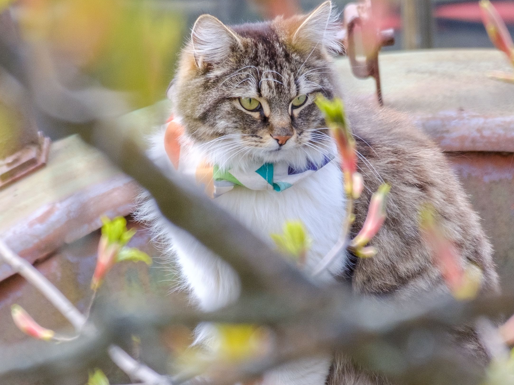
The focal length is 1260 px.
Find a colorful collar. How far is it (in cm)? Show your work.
Pixel: (232, 176)
Endpoints: (168, 155), (327, 164)
Apparent span = √((327 − 168)² + (164 − 155)²) = 159 px
Actual span ≈ 13.1 cm
Depth = focal length × actual span ÷ apparent span = 1260 × 13.1 ÷ 159 = 103.8 cm
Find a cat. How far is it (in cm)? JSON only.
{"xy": [307, 187], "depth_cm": 103.9}
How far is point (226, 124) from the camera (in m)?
1.055
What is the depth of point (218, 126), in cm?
105.9
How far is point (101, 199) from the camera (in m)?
1.096
